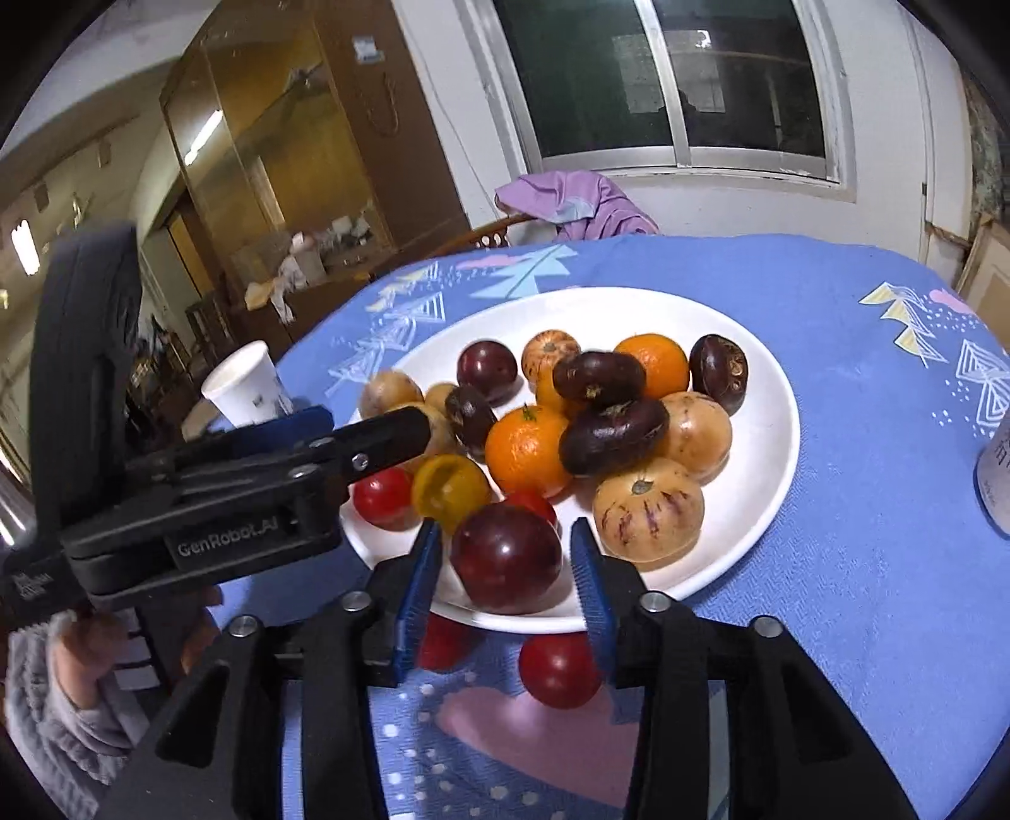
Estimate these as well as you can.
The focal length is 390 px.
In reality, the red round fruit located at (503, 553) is 3.7 cm wide.
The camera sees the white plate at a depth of 14.3 cm.
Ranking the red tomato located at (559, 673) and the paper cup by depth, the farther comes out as the paper cup.
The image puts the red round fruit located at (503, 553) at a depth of 11.9 cm.
